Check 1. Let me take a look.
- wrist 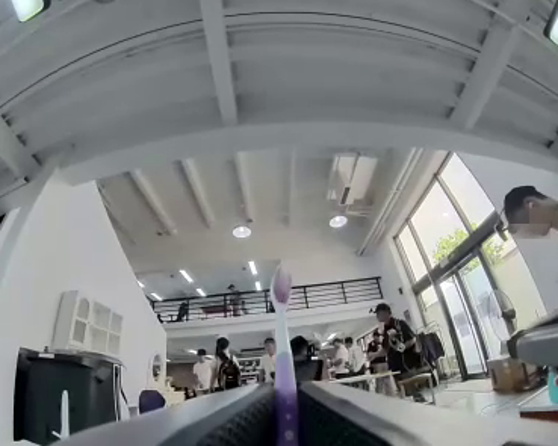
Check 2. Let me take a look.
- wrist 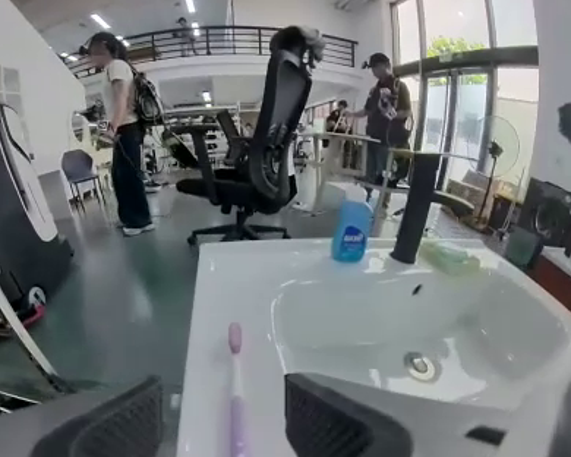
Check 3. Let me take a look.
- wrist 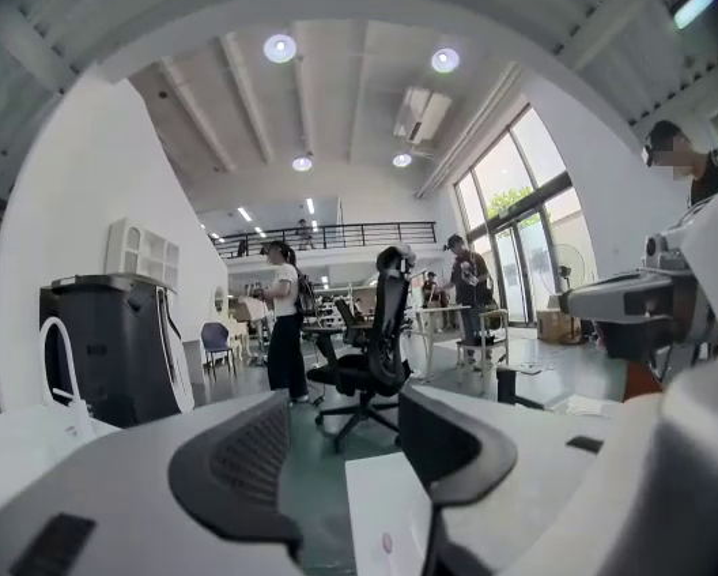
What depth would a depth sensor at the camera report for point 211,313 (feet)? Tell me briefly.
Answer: Somewhere near 10.3ft.
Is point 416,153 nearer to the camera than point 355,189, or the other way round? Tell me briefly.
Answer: Should be point 416,153.
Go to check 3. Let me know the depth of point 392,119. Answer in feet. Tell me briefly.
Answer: Somewhere near 15.4ft.
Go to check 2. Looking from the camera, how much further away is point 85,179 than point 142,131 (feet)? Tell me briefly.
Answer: Point 85,179 is farther by 2.8ft.
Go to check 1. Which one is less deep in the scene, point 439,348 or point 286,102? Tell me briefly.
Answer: Point 286,102, by the look of it.
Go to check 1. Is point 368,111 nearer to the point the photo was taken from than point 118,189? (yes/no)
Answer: Yes
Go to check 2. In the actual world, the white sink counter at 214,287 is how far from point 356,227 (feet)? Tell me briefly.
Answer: Straight line: 0.7ft.
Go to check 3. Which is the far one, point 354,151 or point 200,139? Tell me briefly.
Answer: Point 354,151.
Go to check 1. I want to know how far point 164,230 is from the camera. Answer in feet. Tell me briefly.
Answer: Estimated at 23.6ft.
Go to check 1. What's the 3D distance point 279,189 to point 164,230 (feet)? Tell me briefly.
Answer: roughly 13.1ft
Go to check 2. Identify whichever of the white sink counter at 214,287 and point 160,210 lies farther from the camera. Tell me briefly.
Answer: Point 160,210.
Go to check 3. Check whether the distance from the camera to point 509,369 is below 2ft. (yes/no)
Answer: Yes
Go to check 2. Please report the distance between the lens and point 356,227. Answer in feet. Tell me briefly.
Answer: 1.1ft.
